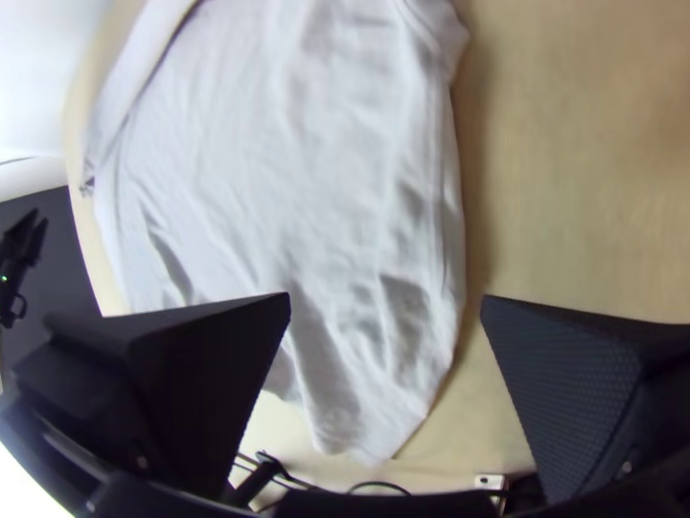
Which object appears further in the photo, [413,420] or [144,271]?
[144,271]

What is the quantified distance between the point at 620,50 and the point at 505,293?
147 mm

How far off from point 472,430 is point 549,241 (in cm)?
15.4

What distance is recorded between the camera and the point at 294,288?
24.7cm

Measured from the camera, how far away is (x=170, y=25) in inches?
9.60

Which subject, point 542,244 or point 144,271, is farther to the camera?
point 144,271

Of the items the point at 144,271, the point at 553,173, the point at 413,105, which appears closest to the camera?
the point at 553,173

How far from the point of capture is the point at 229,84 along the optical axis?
0.220m

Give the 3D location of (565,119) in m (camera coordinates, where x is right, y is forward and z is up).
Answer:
(0.105, 0.121, 0.065)

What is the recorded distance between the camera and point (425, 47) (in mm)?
144

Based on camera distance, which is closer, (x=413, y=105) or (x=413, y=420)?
(x=413, y=105)

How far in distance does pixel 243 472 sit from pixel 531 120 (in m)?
0.635

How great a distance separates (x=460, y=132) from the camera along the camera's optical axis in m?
0.152

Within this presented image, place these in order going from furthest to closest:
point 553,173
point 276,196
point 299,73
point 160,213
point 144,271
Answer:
point 144,271
point 160,213
point 276,196
point 299,73
point 553,173

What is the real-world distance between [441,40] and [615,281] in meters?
0.161

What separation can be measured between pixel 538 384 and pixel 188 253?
0.328 meters

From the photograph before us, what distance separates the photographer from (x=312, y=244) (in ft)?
0.736

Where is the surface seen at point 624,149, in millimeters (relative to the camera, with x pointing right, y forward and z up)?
(134, 110, 50)

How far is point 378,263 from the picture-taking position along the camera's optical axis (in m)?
0.202

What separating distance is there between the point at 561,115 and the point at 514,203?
52 millimetres

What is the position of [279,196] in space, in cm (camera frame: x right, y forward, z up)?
(-4.7, 22.7, 4.3)

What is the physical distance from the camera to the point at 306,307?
9.71 inches

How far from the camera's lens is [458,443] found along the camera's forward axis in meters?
0.222
